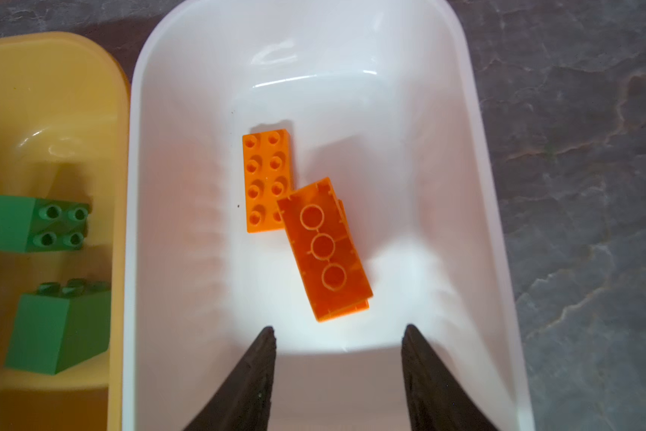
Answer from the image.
Prompt: fingers -> the white tub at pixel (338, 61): lateral, vertical, depth in millimeters?
Response: Right: 5 mm / up: 87 mm / forward: 133 mm

Prompt: What's the hand-relative offset to the orange brick at pixel (265, 147) in millimeters?
Response: Left: 45 mm / up: 39 mm / forward: 106 mm

Prompt: Would a 50 mm advance of the TCP along its approach vector fall short of the small green brick at pixel (60, 334)? Yes or no?
Response: No

Prompt: Tell me the sideways offset of the small green brick at pixel (60, 334) relative to the end effector. I need it in millimeters.
Response: Left: 154 mm

